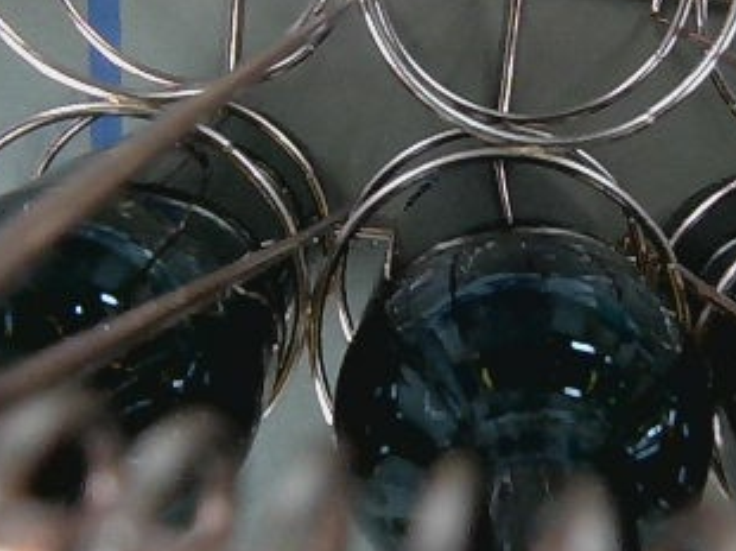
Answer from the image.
In camera coordinates, the surface at 654,89 has a depth of 13 in.
In camera coordinates, the surface at 34,245 has a depth of 8 in.
In camera coordinates, the surface at 193,210 has a depth of 9 in.
In camera coordinates, the surface at 333,179 has a depth of 14 in.
In camera coordinates, the surface at 414,8 has a depth of 13 in.
In camera coordinates, the surface at 167,438 has a depth of 8 in.
